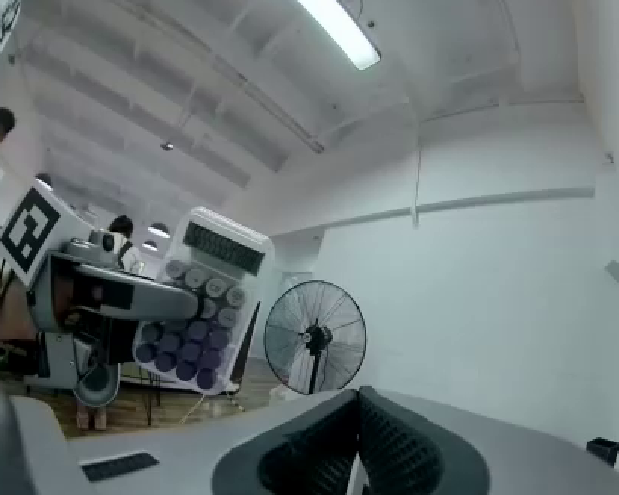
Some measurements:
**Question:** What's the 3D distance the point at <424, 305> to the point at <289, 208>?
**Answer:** 254 centimetres.

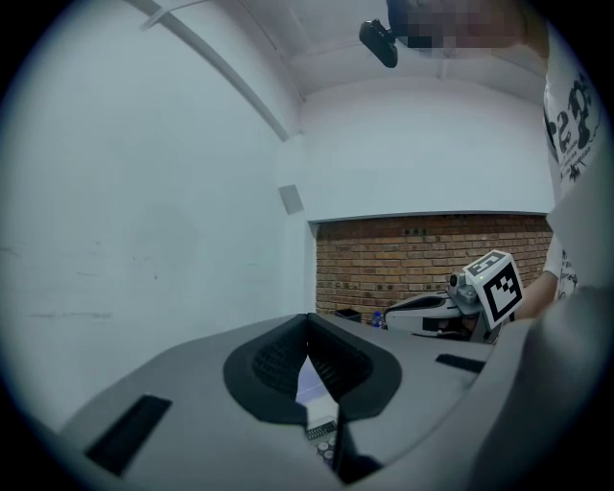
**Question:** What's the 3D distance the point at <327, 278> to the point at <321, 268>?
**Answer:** 11 centimetres.

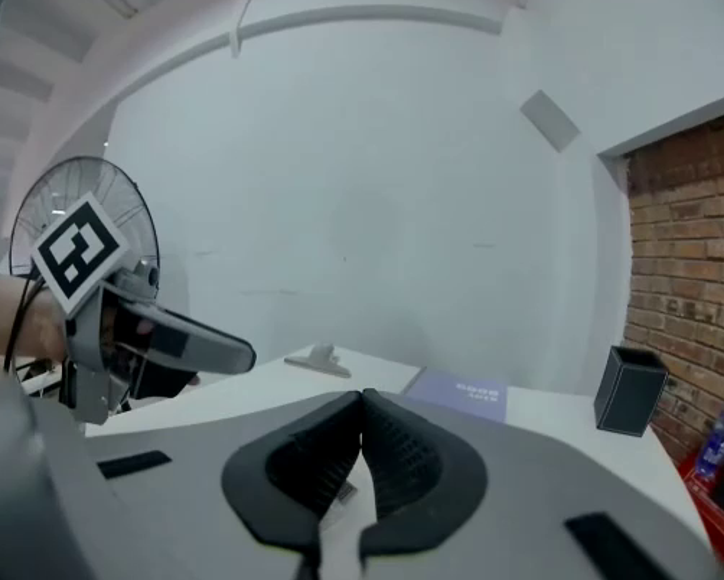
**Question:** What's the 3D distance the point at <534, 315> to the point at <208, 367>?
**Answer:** 102 centimetres.

